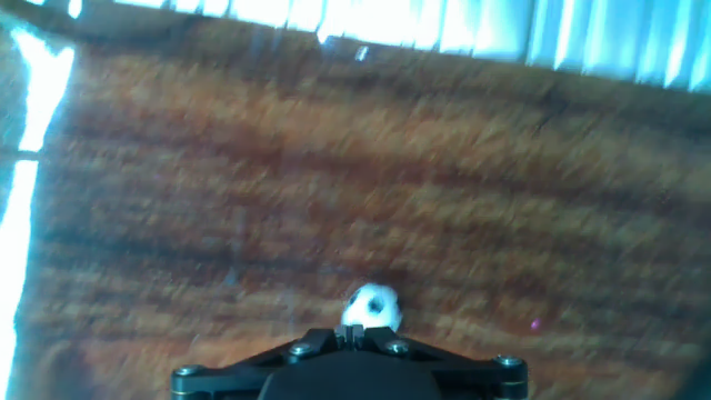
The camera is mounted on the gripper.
Pixel (537, 35) sits 34.2 centimetres from the camera.
The Euclidean distance from pixel (21, 57) to pixel (537, 35) measures 33.8 centimetres.
The distance from pixel (591, 323) to pixel (341, 81) is 23.8 centimetres.
The distance between the lens and pixel (591, 323) is 34.8 centimetres.
The distance from the camera to pixel (341, 81) is 33.4 centimetres.
Pixel (679, 245) has a depth from the camera of 35.0 centimetres.
